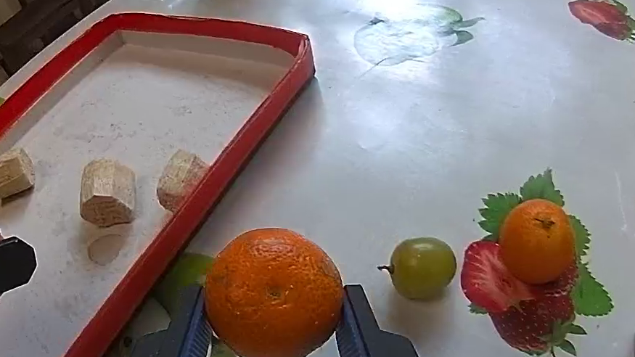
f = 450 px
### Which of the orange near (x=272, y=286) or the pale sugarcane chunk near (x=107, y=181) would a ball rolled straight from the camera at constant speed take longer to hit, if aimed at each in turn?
the pale sugarcane chunk

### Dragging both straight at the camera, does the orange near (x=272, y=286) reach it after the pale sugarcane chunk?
no

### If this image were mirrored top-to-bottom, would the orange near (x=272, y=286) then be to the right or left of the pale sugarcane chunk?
right

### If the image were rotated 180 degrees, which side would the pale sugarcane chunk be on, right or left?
right

